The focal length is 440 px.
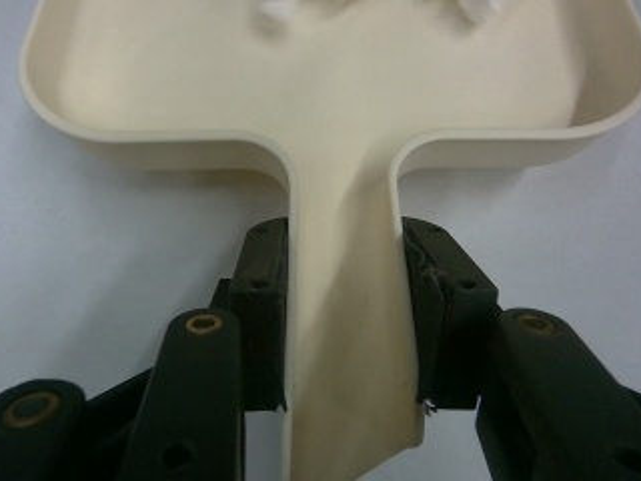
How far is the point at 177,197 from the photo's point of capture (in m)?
0.141

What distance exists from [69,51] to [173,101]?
0.118 ft

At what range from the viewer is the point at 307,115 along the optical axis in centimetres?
12.6

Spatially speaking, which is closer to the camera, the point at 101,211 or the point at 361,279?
the point at 361,279

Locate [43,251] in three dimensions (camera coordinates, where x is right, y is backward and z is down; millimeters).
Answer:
(-88, -134, 4)

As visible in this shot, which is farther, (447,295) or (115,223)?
(115,223)

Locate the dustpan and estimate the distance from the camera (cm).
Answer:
(339, 121), 12.5 cm

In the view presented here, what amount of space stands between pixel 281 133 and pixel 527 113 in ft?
0.234

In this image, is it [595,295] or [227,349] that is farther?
[595,295]

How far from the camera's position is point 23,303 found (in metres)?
0.130

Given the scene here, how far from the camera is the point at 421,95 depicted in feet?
0.422

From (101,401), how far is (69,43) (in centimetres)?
11.5

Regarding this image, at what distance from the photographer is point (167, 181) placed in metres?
0.142

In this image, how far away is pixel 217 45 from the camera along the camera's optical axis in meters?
0.136

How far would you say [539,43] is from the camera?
0.136 metres

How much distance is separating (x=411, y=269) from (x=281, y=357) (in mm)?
31

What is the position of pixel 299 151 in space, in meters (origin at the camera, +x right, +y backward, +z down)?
(-0.006, -0.120, -0.024)

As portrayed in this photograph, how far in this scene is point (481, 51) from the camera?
0.442ft
